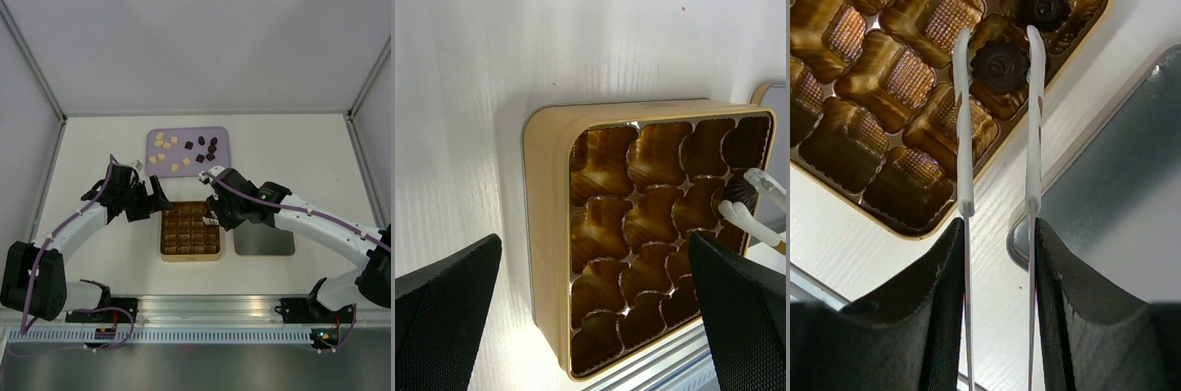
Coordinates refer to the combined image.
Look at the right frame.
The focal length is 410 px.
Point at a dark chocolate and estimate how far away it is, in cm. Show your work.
Position in the image: (999, 64)
Endpoints: (999, 41), (999, 94)
Span in pixels = 94 - 41 = 53 px
Actual span ≈ 2.6 cm
Depth = focal length * actual span / span in pixels = 410 * 2.6 / 53 = 20.1 cm
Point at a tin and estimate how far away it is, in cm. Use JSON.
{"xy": [807, 30], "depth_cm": 22.2}
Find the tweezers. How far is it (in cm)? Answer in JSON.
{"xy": [964, 123], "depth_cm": 15.9}
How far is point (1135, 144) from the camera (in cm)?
27.3
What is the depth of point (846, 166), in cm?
23.0
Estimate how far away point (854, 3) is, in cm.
19.6
